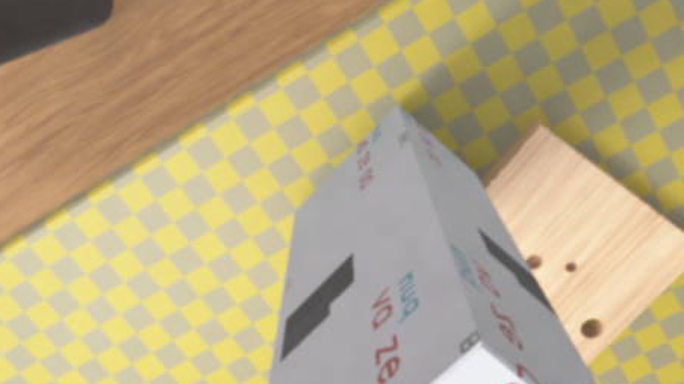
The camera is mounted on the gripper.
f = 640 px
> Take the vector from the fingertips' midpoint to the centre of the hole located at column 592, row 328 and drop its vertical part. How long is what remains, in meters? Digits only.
0.186
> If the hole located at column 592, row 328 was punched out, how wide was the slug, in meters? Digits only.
0.012
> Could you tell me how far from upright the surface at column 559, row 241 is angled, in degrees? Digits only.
90
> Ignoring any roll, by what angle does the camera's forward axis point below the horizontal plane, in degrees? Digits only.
68
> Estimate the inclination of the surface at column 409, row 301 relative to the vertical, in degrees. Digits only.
0
